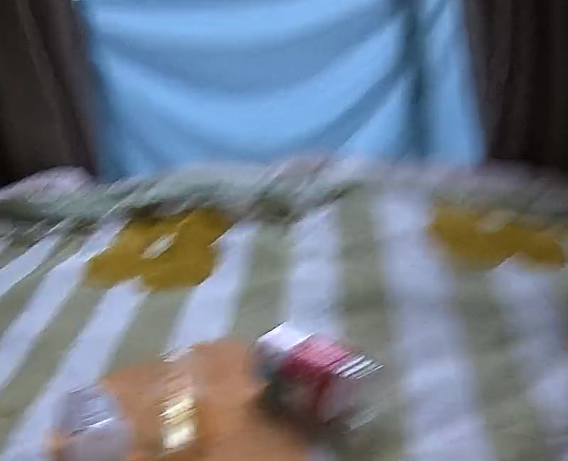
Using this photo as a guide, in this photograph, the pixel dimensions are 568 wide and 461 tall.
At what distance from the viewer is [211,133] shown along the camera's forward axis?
1.18m

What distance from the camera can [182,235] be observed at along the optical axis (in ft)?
2.33

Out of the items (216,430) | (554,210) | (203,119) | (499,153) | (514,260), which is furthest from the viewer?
(203,119)

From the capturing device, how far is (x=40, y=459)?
0.33 meters

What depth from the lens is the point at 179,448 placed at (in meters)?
0.34

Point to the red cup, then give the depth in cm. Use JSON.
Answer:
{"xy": [314, 375], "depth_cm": 35.8}

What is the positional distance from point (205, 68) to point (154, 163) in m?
0.31

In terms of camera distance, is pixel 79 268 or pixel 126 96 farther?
pixel 126 96

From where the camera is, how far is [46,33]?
91.3 centimetres

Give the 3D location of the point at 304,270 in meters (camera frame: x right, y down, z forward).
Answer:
(0.028, 0.053, 0.591)

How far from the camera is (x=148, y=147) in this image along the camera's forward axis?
118.6cm

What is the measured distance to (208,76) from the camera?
112.5 cm

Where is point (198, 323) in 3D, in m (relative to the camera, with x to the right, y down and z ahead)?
(-0.103, 0.113, 0.520)

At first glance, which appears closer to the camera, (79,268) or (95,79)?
(79,268)

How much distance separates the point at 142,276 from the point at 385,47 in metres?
0.89

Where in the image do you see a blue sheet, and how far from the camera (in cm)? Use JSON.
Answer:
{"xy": [264, 69], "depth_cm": 112.6}

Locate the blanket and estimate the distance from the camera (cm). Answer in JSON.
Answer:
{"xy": [441, 354], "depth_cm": 42.9}

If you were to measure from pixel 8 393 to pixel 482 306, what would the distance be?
576 millimetres

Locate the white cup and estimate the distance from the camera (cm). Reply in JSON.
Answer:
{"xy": [92, 433], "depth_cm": 30.8}

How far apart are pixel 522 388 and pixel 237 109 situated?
988 mm

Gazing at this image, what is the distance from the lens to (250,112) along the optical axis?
116.8 cm
